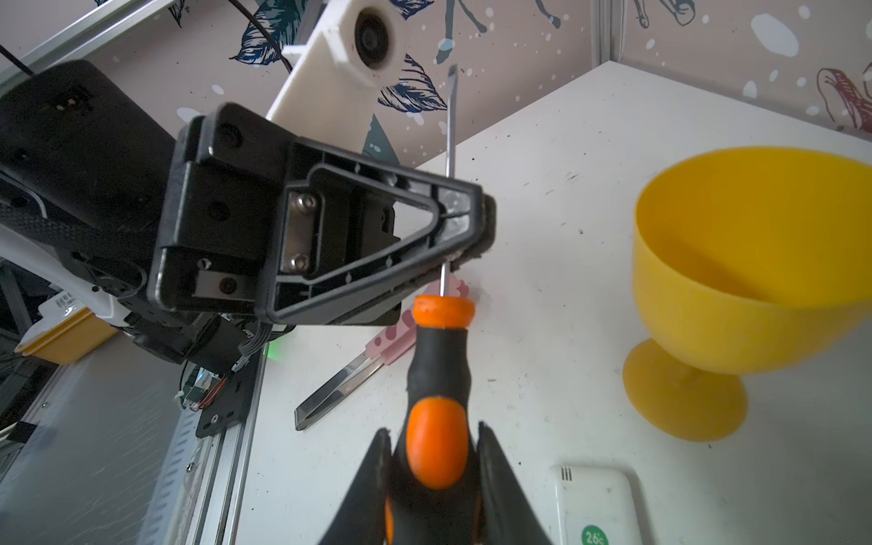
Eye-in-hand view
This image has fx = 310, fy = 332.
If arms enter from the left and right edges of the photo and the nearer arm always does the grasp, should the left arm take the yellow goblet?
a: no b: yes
a: no
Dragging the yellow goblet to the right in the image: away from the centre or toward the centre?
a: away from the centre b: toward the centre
a: away from the centre
